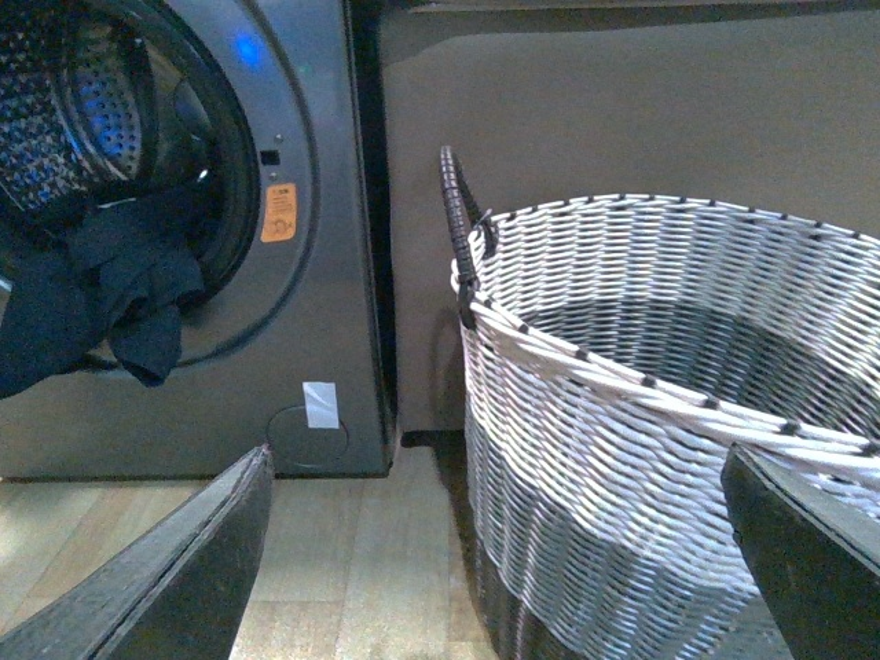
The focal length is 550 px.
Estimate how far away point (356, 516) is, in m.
0.72
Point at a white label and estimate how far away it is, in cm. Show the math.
Position in the image: (322, 411)
Endpoints: (318, 382), (323, 428)
Span in the image = √((323 − 318)² + (428 − 382)²) = 46 px
Actual span ≈ 5.5 cm
Distance = focal length × actual span ÷ span in the image = 550 × 5.5 ÷ 46 = 65.8 cm
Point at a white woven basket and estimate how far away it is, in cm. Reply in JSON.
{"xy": [646, 333], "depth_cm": 56.9}
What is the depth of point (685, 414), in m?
0.25
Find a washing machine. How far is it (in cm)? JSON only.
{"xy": [261, 92], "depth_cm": 46.6}
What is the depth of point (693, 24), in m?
0.40
